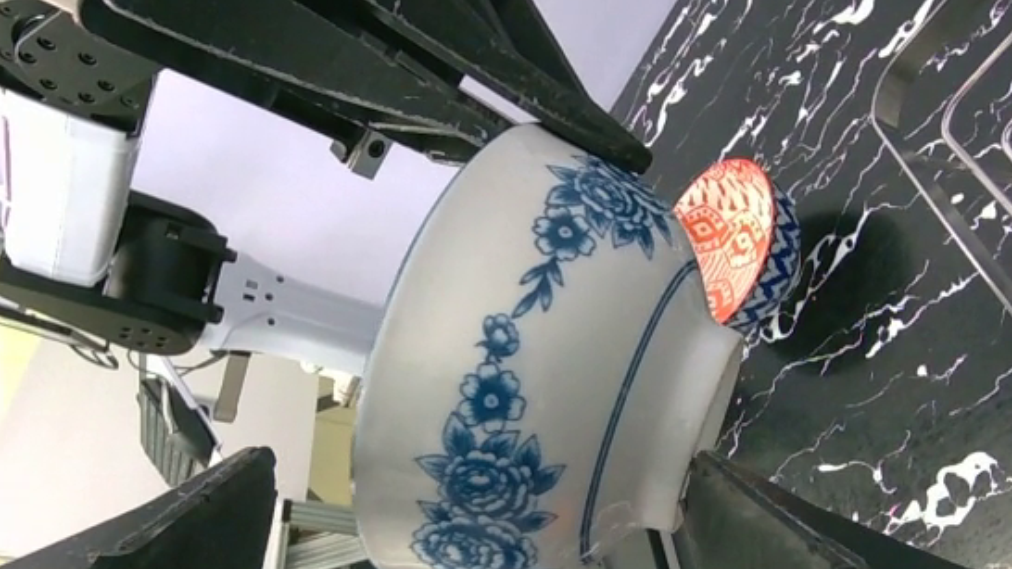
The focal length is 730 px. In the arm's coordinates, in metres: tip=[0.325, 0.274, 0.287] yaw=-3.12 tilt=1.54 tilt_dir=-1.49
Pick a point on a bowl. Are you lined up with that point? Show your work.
Bowl: at (551, 375)
Spot straight below the gripper: (473, 458)
Offset right in the picture ≈ 0.027 m
Offset up in the picture ≈ 0.004 m
Picture right, in the arm's axes = (cos(yaw), sin(yaw)) = (cos(-3.12), sin(-3.12)) = (-1.000, -0.022)
Picture up, in the arm's axes = (-sin(yaw), cos(yaw)) = (0.022, -1.000)
Move = offset right × picture right + offset up × picture up = 0.027 × (-1.000, -0.022) + 0.004 × (0.022, -1.000) = (-0.027, -0.005) m
New position = tip + move = (0.325, 0.274) + (-0.027, -0.005) = (0.298, 0.269) m
Distance to move = √((-0.027)² + (-0.005)²) = 0.027 m
Lined up (within 0.02 m)? 0.027 ≥ 0.02, so no
